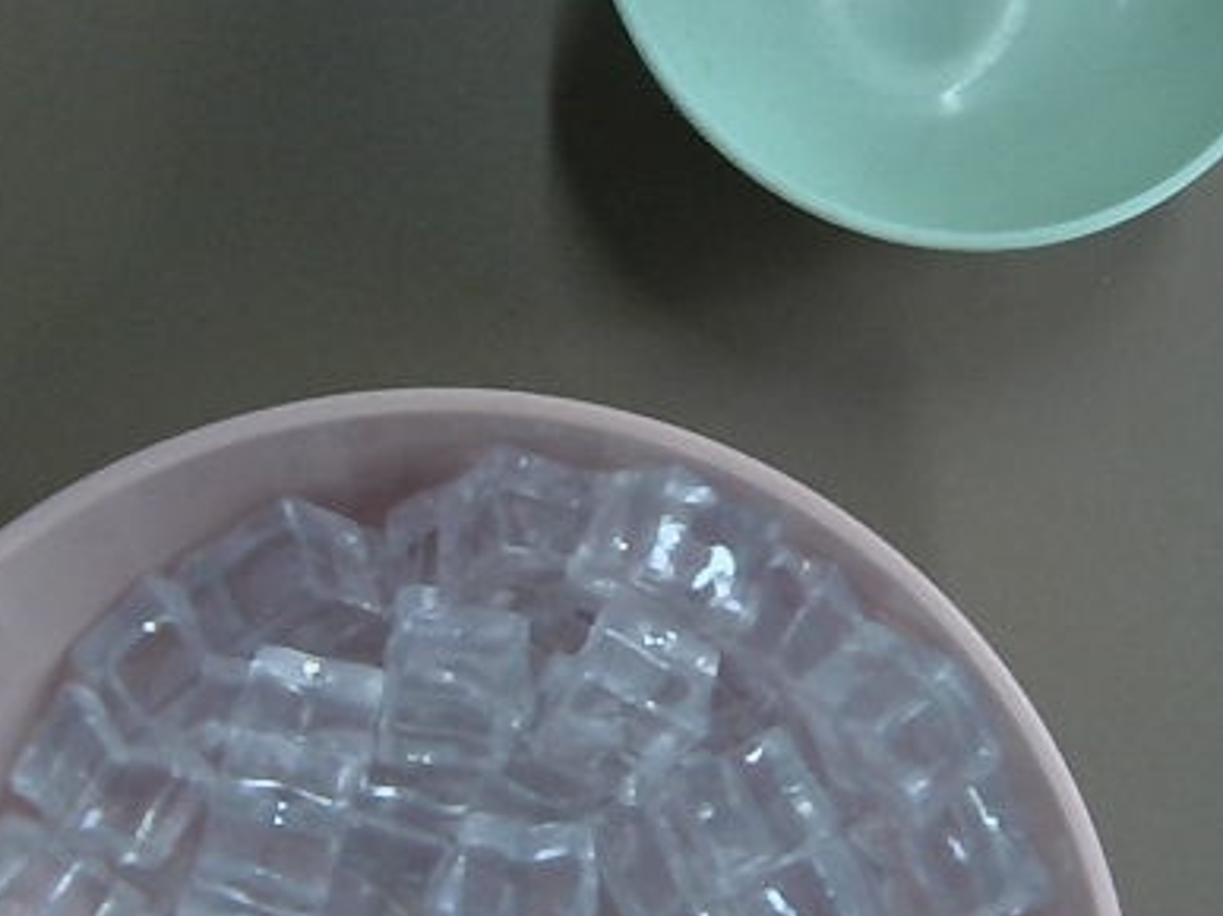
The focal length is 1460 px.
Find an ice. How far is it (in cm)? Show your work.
Location: (519, 889)
Edge pixels: (434, 895), (595, 908)
Size in the image = sqrt((595 - 434)^2 + (908 - 895)^2) = 162 px
Real size ≈ 2.7 cm
Depth = focal length * real size / size in the image = 1460 * 2.7 / 162 = 24.3 cm
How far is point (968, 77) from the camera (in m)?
0.311
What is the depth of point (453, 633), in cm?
24.2
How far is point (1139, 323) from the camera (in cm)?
31.7
